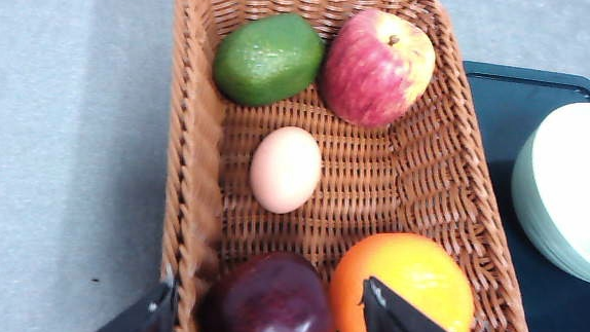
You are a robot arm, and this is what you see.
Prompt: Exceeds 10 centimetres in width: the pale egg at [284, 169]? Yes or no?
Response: No

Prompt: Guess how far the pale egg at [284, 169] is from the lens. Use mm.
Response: The camera is 282 millimetres from the pale egg at [284, 169].

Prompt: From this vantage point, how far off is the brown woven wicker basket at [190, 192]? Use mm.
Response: Approximately 244 millimetres.

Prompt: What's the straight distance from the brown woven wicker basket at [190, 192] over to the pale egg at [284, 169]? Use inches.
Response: 2.5 inches

